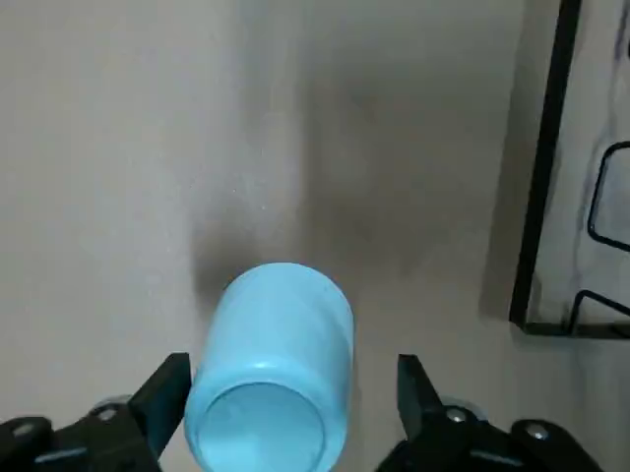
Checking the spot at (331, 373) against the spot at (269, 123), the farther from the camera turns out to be the spot at (269, 123).
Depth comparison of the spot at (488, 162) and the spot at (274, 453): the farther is the spot at (488, 162).
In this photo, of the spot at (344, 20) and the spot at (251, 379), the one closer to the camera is the spot at (251, 379).
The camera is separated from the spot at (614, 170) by 188mm.
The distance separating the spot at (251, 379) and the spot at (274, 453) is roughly 28mm.
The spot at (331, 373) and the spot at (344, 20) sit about 154mm from each other.
